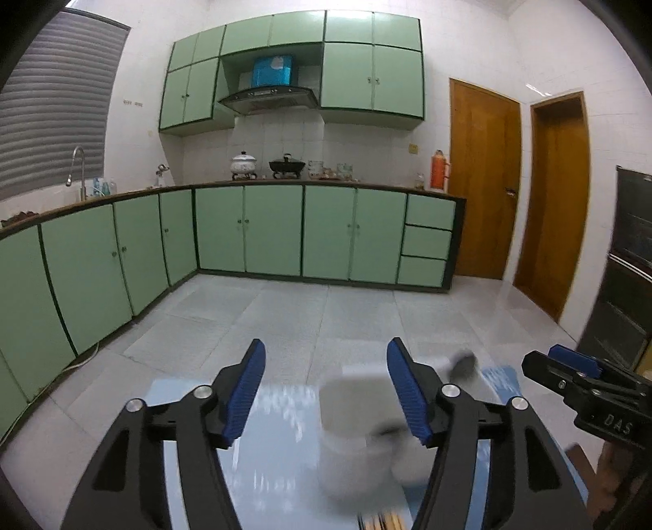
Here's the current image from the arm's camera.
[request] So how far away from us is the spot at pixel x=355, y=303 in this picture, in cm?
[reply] About 165.8 centimeters.
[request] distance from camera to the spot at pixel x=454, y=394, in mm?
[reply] About 72 millimeters.
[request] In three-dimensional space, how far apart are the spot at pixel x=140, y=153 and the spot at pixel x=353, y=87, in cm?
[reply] About 185.0 centimeters.
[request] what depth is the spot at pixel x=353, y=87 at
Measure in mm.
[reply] About 1439 millimeters.
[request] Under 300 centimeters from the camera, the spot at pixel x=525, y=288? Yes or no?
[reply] Yes.
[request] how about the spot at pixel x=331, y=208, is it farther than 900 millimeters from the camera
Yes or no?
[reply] Yes.
